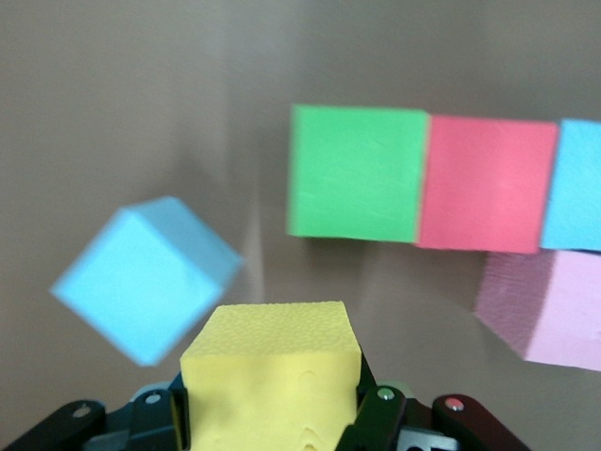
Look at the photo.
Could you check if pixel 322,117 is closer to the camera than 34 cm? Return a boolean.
true
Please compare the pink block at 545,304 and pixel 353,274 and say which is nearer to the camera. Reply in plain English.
Between the pink block at 545,304 and pixel 353,274, the one more in the foreground is the pink block at 545,304.
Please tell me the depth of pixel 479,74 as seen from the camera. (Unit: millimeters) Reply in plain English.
Pixel 479,74 sits 219 mm from the camera.
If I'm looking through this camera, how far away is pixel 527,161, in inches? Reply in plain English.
The range from the camera to pixel 527,161 is 6.6 in.
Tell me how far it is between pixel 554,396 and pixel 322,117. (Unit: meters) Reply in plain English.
Measured point to point, pixel 554,396 and pixel 322,117 are 0.260 m apart.
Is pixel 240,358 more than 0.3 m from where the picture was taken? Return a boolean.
false
